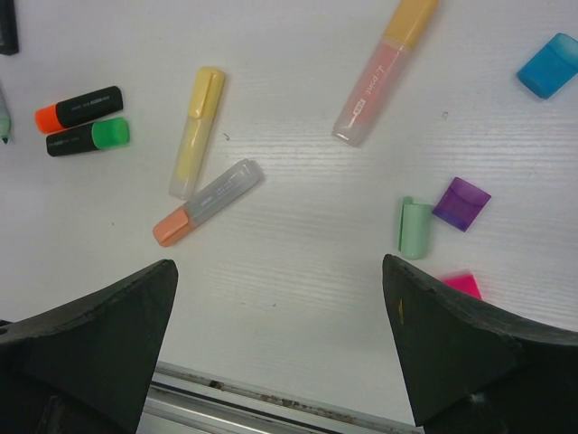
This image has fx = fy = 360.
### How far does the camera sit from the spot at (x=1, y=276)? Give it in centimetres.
42.7

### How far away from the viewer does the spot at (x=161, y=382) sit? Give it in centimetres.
36.0

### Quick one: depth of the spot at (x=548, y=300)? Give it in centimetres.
23.9

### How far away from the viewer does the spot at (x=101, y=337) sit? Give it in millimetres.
91

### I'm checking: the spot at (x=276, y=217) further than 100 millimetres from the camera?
yes

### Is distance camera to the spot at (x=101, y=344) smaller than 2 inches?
no

